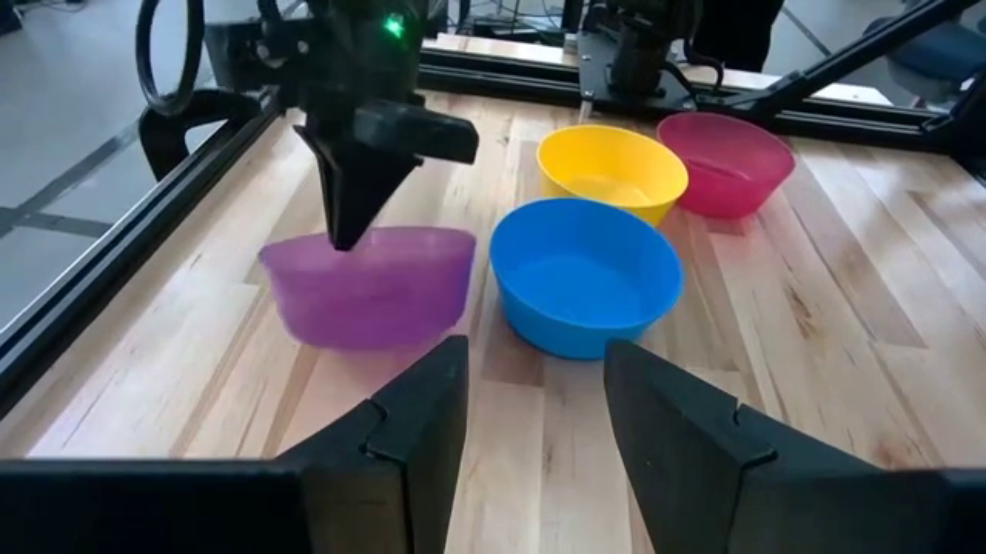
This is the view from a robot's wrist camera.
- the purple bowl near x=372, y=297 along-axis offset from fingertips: 6.5 inches.
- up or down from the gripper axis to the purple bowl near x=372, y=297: Down.
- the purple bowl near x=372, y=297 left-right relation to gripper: Left.
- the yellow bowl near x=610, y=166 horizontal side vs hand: Right.
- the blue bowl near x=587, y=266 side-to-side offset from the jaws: Right 2.3 inches.
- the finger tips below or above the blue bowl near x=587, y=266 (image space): Below.
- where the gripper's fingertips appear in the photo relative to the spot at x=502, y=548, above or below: Above.
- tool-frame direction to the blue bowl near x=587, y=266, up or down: Down.
